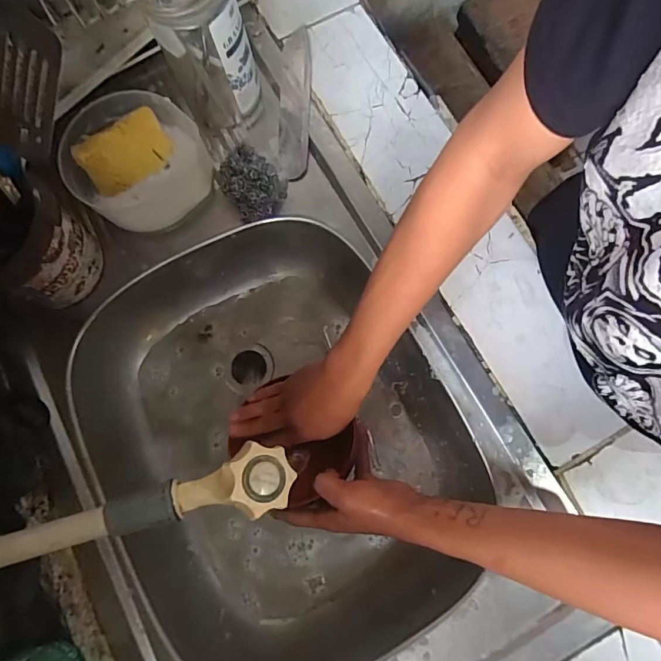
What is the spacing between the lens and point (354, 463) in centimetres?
47.1

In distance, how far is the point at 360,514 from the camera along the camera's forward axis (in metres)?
0.418

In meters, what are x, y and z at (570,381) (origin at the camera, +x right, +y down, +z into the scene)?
(0.253, 0.054, 0.474)

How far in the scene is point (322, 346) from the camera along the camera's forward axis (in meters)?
0.600

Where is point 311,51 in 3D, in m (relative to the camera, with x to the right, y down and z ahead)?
(-0.025, -0.356, 0.562)

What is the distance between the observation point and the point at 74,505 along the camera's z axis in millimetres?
462

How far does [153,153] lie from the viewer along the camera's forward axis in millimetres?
515

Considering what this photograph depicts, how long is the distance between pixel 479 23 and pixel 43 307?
1022mm

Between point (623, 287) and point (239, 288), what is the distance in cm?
46.2

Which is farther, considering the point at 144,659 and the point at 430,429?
the point at 430,429

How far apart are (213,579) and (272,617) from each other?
0.082 meters

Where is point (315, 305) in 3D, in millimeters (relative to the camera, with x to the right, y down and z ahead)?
(-21, -35, 610)

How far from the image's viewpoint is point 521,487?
45.3 cm

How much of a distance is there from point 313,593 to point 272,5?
74.6 cm

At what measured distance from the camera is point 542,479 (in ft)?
1.481

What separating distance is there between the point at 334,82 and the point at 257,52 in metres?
0.109

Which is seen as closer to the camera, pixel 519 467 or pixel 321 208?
pixel 519 467

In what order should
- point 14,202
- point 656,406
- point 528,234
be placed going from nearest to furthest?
1. point 656,406
2. point 14,202
3. point 528,234

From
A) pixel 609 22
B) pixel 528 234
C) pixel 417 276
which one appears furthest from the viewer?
pixel 528 234

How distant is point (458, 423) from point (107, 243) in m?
0.458

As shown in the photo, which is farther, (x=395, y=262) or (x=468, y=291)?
(x=468, y=291)

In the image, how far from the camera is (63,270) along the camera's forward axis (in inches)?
17.77

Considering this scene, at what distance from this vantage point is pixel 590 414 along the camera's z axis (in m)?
0.468
